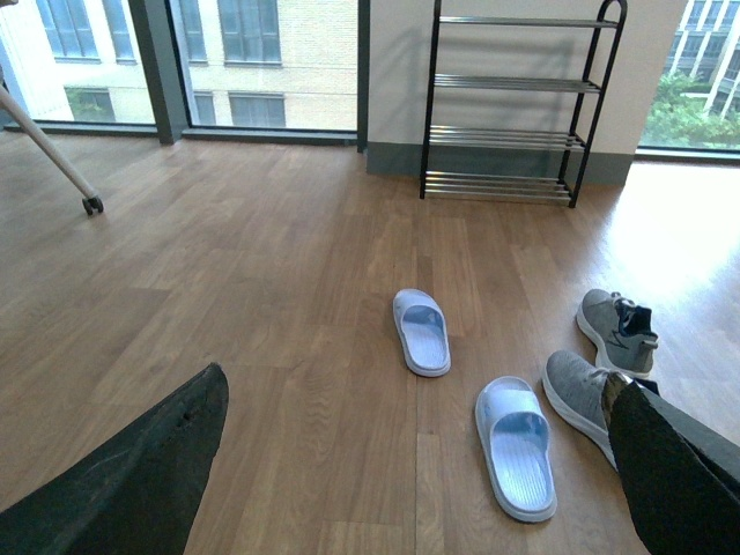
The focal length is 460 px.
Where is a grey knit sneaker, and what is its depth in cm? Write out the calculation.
Pixel: (618, 324)
Edges: (577, 321), (657, 343)
Apparent size = √((657 - 577)² + (343 - 321)²) = 83 px
Real size ≈ 15.4 cm
Distance = focal length · real size / apparent size = 460 · 15.4 / 83 = 85.3 cm
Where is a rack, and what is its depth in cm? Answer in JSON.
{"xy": [437, 184], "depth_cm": 159.2}
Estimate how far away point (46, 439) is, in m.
0.693
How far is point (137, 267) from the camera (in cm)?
114.7
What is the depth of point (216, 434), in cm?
9.6
